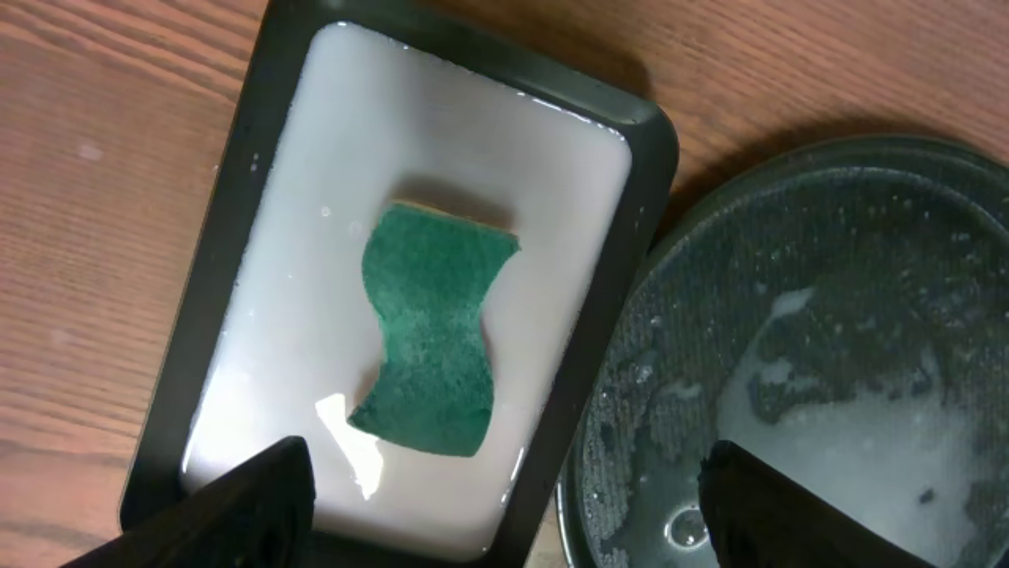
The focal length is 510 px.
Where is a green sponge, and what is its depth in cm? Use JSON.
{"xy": [435, 254], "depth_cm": 23.4}
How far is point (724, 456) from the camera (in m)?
0.09
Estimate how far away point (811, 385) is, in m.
0.31
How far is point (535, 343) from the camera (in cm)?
27.6
